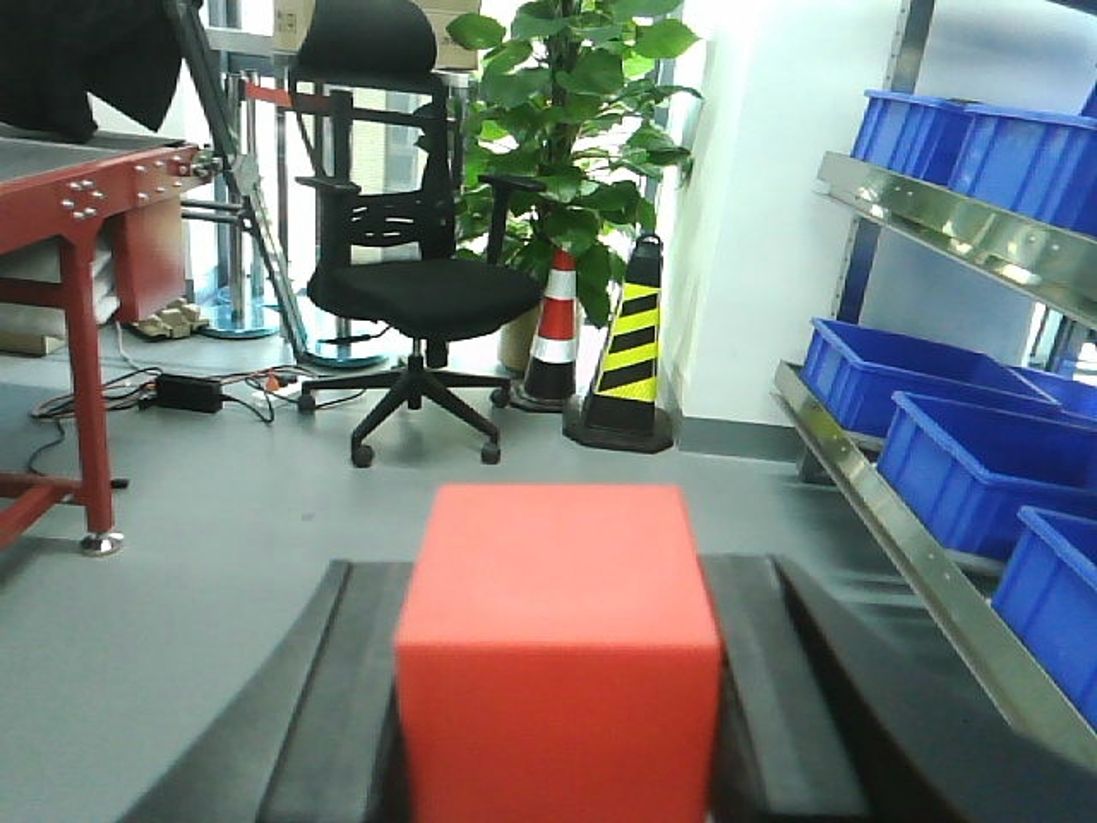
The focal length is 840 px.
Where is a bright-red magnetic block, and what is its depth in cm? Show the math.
Location: (557, 635)
Edges: (396, 654), (720, 654)
Apparent span = 720 - 396 = 324 px
Actual span ~ 3.1 cm
Depth = focal length * actual span / apparent span = 840 * 3.1 / 324 = 8.0 cm
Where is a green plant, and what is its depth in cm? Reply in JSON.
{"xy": [566, 103], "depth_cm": 254.2}
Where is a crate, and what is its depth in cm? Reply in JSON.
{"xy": [1046, 599], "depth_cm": 117.3}
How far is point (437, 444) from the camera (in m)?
2.367
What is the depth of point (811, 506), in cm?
224.7
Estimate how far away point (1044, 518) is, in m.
1.224
